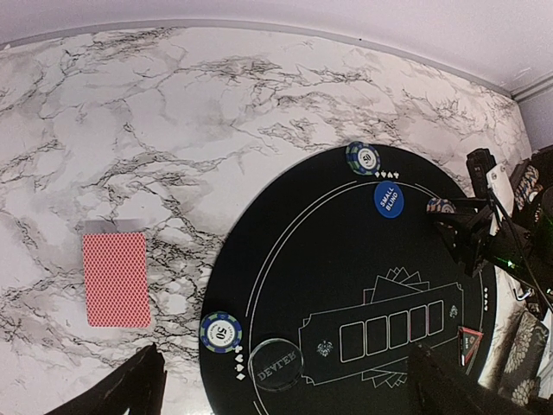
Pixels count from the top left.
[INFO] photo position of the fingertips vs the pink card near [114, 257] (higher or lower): Lower
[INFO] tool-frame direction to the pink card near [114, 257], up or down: Down
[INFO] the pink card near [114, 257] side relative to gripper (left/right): Left
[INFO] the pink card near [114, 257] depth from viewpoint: 24 cm
